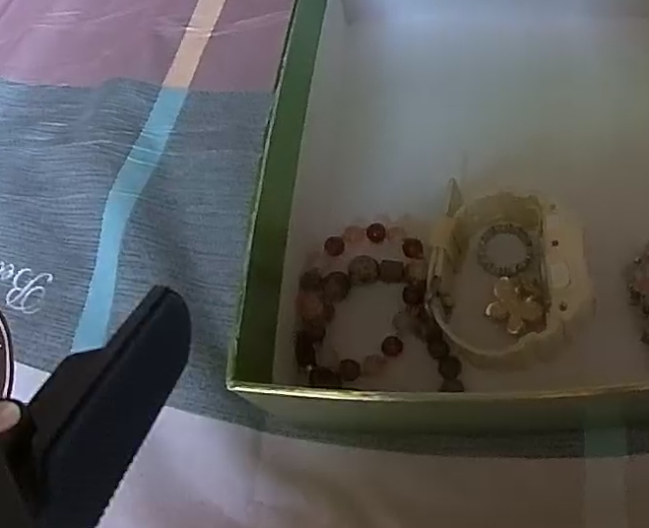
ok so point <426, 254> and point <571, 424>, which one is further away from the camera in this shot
point <426, 254>
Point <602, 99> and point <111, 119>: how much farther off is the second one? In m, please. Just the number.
0.047
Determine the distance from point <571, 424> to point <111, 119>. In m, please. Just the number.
0.253
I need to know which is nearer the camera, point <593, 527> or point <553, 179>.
point <593, 527>
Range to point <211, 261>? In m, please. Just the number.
0.254
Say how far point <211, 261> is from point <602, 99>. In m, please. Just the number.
0.188
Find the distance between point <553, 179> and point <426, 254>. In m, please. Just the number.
0.063
